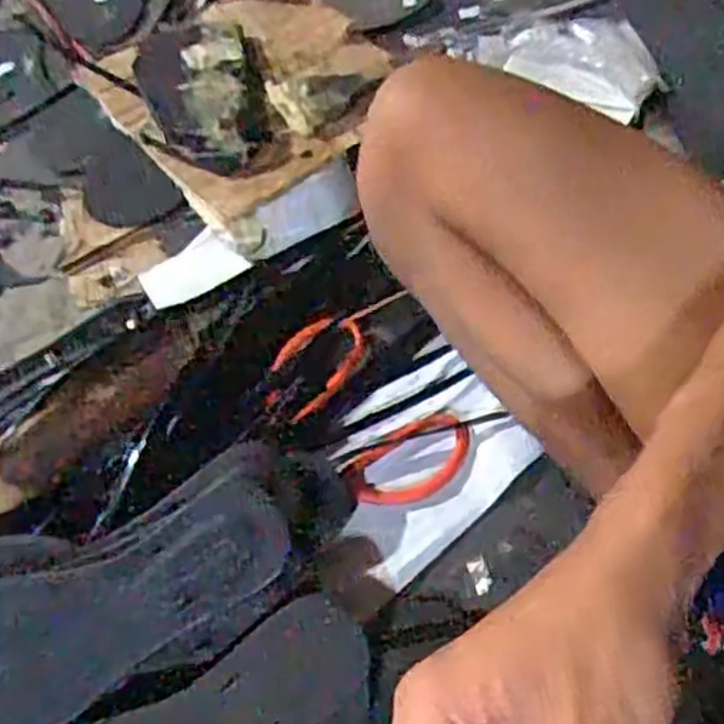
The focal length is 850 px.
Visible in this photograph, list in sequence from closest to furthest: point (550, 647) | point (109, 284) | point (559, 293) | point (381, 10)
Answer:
1. point (550, 647)
2. point (559, 293)
3. point (109, 284)
4. point (381, 10)

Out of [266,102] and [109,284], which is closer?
[266,102]

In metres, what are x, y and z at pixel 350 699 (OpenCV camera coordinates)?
(-0.003, 0.213, 0.540)

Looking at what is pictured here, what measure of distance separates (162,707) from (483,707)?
1.177 ft

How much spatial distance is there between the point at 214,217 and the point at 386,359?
158 millimetres

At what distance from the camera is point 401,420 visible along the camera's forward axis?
61.8 cm

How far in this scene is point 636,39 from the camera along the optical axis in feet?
2.423

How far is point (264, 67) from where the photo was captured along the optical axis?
0.687 meters

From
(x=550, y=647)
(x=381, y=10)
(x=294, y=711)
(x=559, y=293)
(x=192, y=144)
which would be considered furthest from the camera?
(x=381, y=10)

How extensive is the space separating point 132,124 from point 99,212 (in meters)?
0.115

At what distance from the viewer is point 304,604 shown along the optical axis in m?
0.560

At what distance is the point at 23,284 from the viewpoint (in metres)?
0.740

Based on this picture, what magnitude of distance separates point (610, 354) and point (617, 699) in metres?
0.211

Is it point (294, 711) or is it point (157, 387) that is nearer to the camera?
point (294, 711)

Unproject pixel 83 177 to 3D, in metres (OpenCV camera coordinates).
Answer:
(-0.228, -0.156, 0.780)

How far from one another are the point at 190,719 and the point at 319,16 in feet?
1.784

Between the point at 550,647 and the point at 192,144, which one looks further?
the point at 192,144

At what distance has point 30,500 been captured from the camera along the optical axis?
0.618 m

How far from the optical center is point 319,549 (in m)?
0.579

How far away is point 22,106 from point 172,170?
0.288 meters

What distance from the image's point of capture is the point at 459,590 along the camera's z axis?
559mm

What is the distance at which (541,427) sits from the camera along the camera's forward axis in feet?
1.468

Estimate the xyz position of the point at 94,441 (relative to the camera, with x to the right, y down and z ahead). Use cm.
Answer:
(-17.8, 5.7, 63.1)
